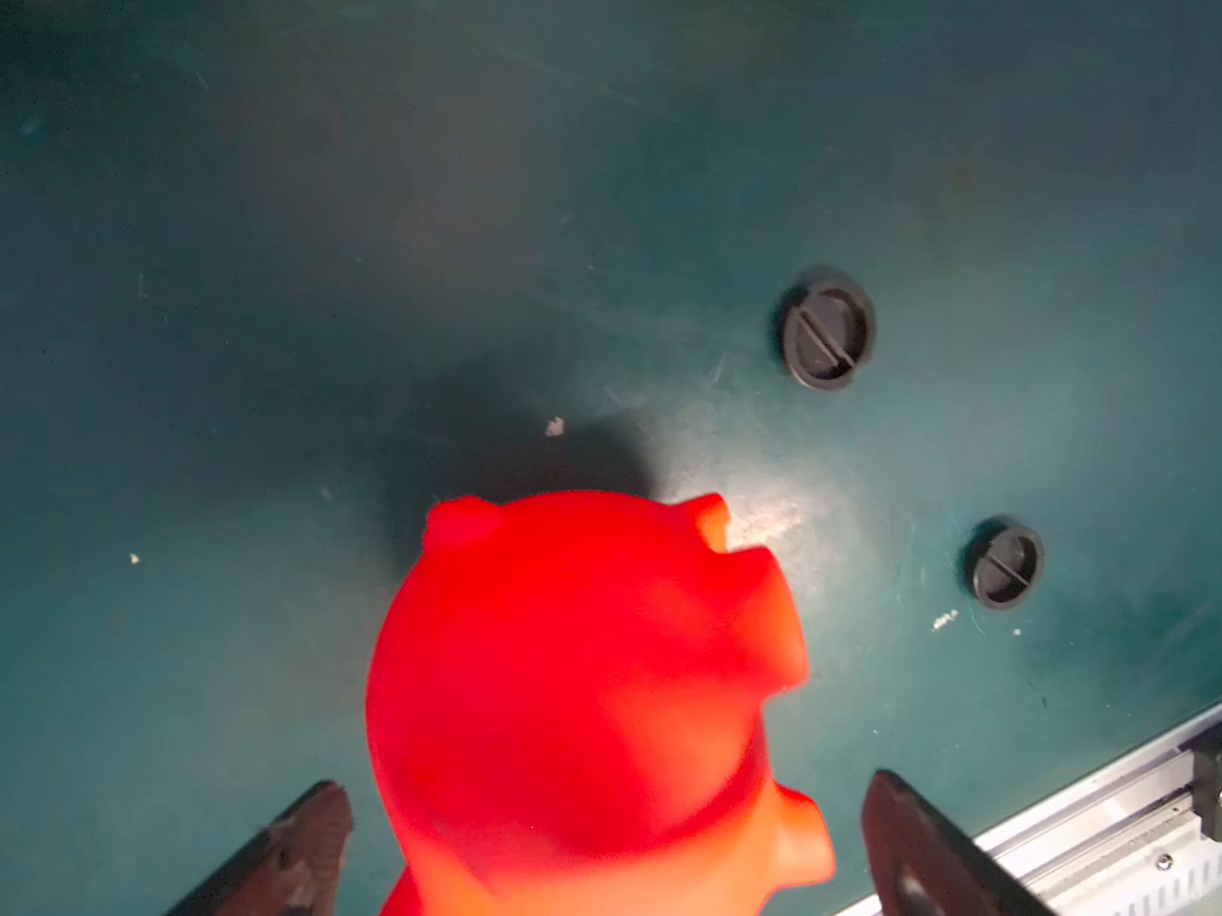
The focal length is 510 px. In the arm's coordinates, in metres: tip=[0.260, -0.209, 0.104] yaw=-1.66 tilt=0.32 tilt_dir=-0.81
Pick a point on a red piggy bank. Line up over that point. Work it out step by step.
Red piggy bank: pixel (585, 653)
Spot straight below the gripper: (602, 763)
Error right in the picture ≈ 0.000 m
Error up in the picture ≈ 0.015 m
Picture right, in the arm's axes = (cos(yaw), sin(yaw)) = (cos(-1.66), sin(-1.66)) = (-0.089, -0.996)
Picture up, in the arm's axes = (-sin(yaw), cos(yaw)) = (0.996, -0.089)
Move = error right * picture right + error up * picture up = 0.000 * (-0.089, -0.996) + 0.015 * (0.996, -0.089) = (0.015, -0.001) m
Target = tip + move = (0.260, -0.209) + (0.015, -0.001) = (0.275, -0.210) m
Length of the move = sqrt(0.015^2 + (-0.001)^2) = 0.015 m
Lined up already (within 0.02 m)? 0.015 < 0.02, so yes
